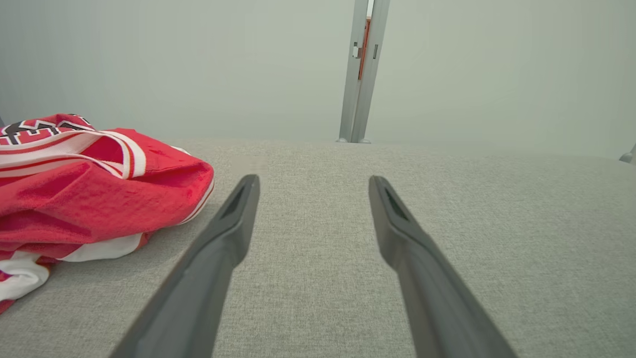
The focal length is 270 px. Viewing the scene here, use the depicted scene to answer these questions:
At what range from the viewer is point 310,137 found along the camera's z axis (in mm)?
800

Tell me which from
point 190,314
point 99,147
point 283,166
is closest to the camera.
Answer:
point 190,314

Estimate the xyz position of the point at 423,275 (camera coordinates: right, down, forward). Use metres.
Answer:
(0.026, 0.024, 0.070)

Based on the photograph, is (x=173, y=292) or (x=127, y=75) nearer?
(x=173, y=292)

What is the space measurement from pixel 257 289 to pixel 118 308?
10.5 centimetres

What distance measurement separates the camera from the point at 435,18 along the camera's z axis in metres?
0.66

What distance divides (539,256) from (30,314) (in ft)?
1.45

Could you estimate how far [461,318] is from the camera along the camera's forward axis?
0.197ft

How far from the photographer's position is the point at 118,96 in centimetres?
70.2

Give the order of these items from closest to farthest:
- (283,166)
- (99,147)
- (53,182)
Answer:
(53,182) → (99,147) → (283,166)

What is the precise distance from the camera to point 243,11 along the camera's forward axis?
24.42 inches

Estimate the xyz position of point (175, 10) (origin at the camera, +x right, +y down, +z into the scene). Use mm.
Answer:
(-340, -402, 609)

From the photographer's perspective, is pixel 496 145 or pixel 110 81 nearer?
pixel 110 81

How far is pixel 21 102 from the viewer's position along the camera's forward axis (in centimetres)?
68.8

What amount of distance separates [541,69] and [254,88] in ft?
2.57

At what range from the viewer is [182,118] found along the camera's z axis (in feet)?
2.45

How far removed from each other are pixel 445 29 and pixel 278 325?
0.76 metres

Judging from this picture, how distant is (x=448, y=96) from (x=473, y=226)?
0.58 meters

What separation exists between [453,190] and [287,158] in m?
0.23

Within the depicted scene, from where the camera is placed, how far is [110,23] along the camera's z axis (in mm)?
609

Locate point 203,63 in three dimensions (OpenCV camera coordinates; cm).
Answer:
(-29.4, -29.8, 67.4)

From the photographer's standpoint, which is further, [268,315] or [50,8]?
[50,8]

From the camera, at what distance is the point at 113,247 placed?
0.723 ft
